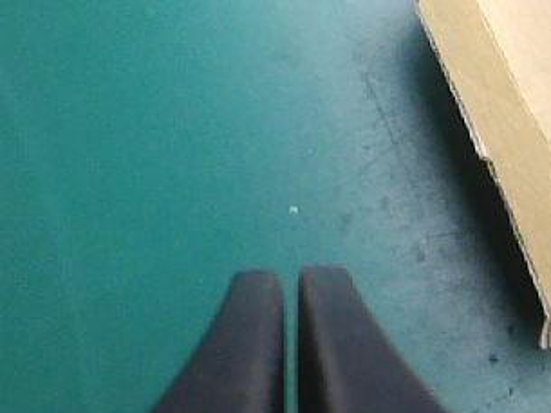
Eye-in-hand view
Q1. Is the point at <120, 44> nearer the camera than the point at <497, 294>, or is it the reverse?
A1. the point at <497, 294>

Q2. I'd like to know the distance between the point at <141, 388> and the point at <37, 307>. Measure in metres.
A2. 0.061 m

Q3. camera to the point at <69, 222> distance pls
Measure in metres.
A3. 0.409 m

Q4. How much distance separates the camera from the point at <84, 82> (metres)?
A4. 0.424 m

